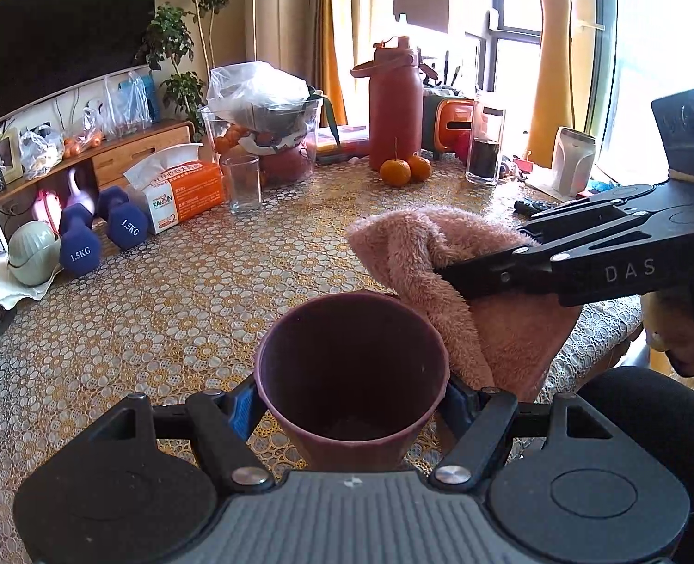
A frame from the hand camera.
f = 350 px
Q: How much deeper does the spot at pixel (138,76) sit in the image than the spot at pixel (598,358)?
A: 98.3 centimetres.
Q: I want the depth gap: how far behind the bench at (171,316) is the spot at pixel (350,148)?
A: 37.8 centimetres.
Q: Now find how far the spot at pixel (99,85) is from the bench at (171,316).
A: 175.1 centimetres.
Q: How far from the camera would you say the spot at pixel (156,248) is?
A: 41.9 centimetres.
